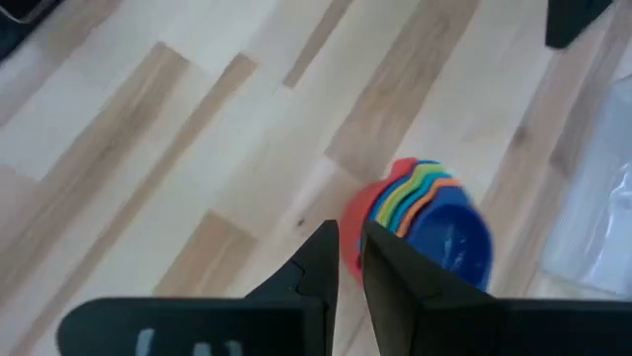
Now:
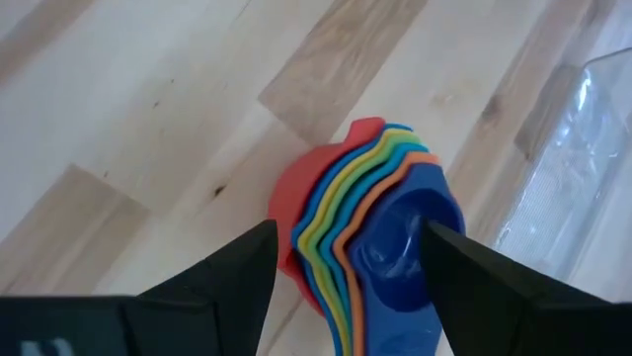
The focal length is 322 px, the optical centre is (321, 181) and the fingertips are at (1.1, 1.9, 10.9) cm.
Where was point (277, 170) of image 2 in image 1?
[342, 203]
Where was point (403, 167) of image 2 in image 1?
[432, 190]
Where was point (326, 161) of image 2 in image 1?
[375, 193]
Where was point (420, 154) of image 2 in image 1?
[444, 180]
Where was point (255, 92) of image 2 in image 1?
[321, 148]
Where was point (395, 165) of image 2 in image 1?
[426, 190]
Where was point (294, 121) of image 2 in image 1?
[350, 166]
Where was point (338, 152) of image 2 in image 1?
[383, 186]
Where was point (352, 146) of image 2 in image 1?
[393, 180]
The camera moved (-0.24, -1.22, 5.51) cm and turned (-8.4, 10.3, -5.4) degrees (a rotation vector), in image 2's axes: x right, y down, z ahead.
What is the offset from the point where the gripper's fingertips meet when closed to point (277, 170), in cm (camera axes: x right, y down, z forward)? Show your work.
Match in image 1: (342, 203)
Lens distortion: small
Without the rotation = (342, 203) rotated by (8.4, -10.3, 5.4) degrees = (284, 155)
Parallax in y = 155 − 170 = -15 px
Pixels from centre = 155 − 181 = -26 px
Depth = (focal length × move down − pixels from centre × move ahead) / parallax = (322 × (-1.22) − (-26) × 5.51) / (-15) = (-392.84 − (-143.26)) / (-15) = -249.58 / (-15) = 16.6 cm
Right of the camera = (x − centre x) × depth / focal length = (277 − 321) × 16.6 / 322 = -2.3 cm
Down from the camera = (y − centre y) × depth / focal length = (170 − 181) × 16.6 / 322 = -0.6 cm
Offset = (right, down, depth) − fingertips = (-2.3, -0.6, 16.6) − (1.1, 1.9, 10.9) = (-3.4, -2.5, 5.7) cm
Between the fingers? no
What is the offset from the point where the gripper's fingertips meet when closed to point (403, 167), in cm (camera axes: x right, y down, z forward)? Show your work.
Match in image 1: (432, 190)
Lens distortion: small
Without the rotation = (432, 190) rotated by (8.4, -10.3, 5.4) degrees = (372, 151)
Parallax in x = 372 − 403 = -31 px
Pixels from centre = 372 − 321 = 51 px
Depth = (focal length × move right − pixels from centre × move ahead) / parallax = (322 × (-0.24) − 51 × 5.51) / (-31) = (-77.28 − 281.01) / (-31) = -358.29 / (-31) = 11.6 cm
Right of the camera = (x − centre x) × depth / focal length = (403 − 321) × 11.6 / 322 = 3.0 cm
Down from the camera = (y − centre y) × depth / focal length = (167 − 181) × 11.6 / 322 = -0.5 cm
Offset = (right, down, depth) − fingertips = (3.0, -0.5, 11.6) − (1.1, 1.9, 10.9) = (1.9, -2.4, 0.7) cm
Between the fingers? no
